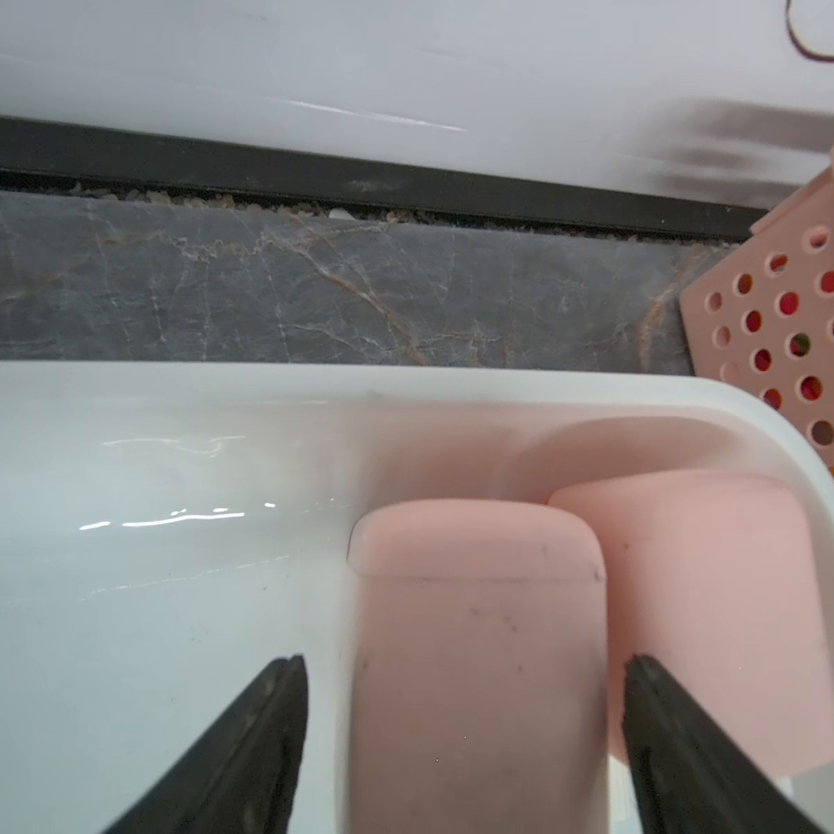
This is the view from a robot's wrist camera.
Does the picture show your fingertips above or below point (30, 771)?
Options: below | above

above

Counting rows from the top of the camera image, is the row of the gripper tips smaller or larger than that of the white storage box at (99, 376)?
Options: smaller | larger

larger

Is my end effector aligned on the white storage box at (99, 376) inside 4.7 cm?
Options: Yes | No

No

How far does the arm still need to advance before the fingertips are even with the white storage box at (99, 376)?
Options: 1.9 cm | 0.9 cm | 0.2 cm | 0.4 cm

1.9 cm

